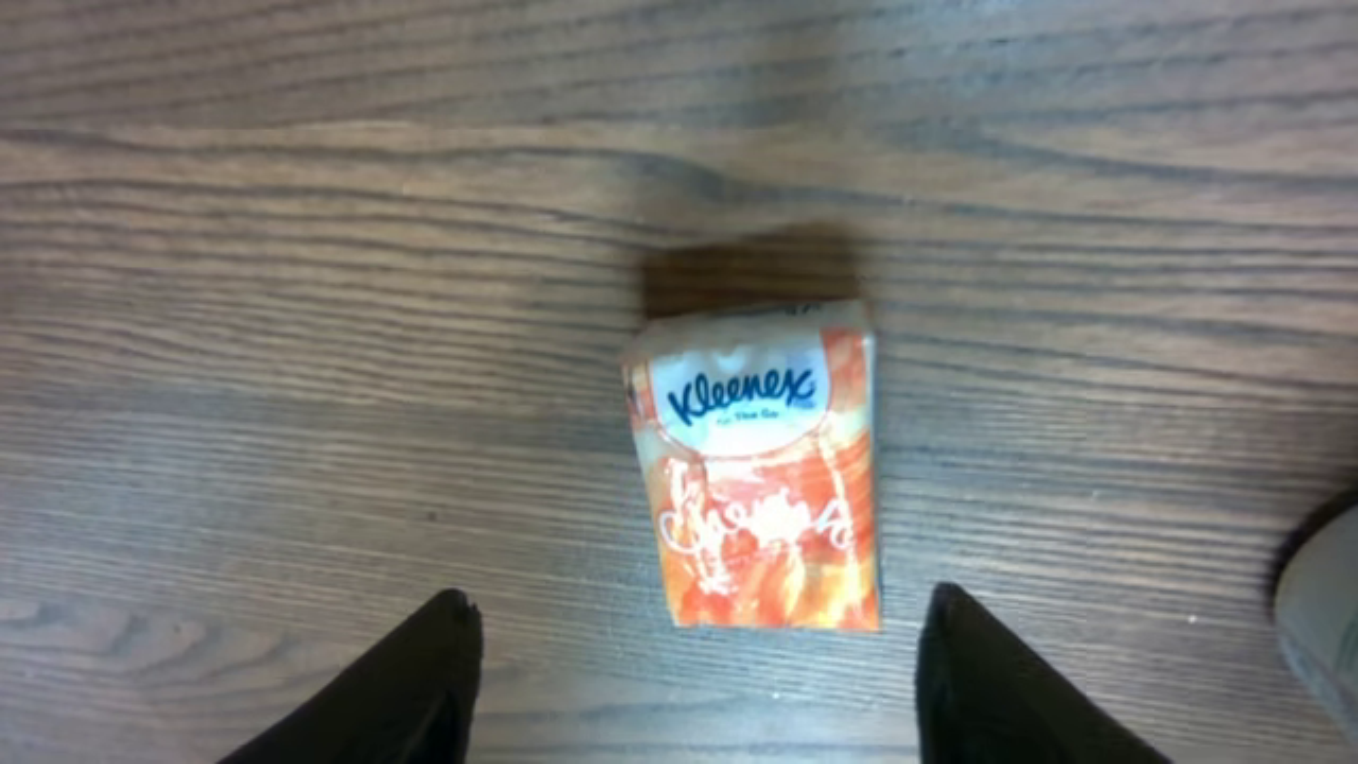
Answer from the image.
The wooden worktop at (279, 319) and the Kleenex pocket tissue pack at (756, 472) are 5.3 inches apart.
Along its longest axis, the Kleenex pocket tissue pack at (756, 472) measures 2.8 inches.
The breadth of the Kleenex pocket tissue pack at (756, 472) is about 1.9 inches.
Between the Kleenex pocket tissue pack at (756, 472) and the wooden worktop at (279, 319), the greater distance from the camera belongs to the wooden worktop.
